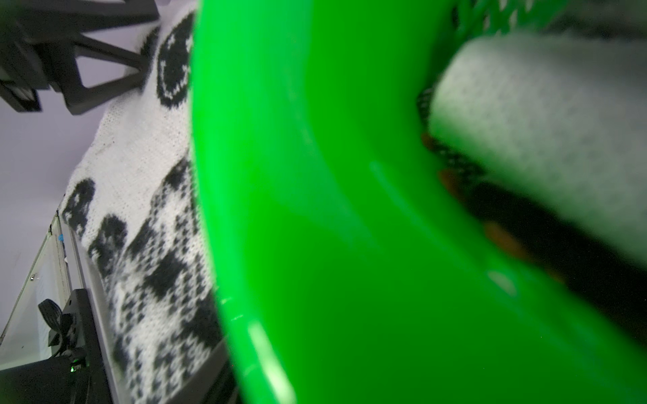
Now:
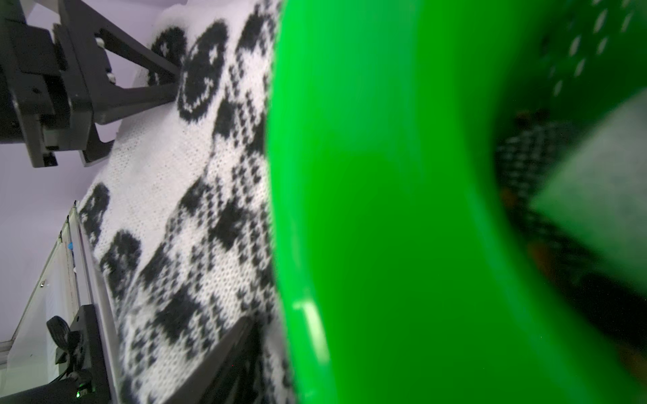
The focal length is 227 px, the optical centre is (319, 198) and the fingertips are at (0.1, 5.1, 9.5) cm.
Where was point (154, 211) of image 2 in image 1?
[138, 193]
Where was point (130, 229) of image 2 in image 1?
[116, 212]
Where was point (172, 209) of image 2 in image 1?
[156, 187]
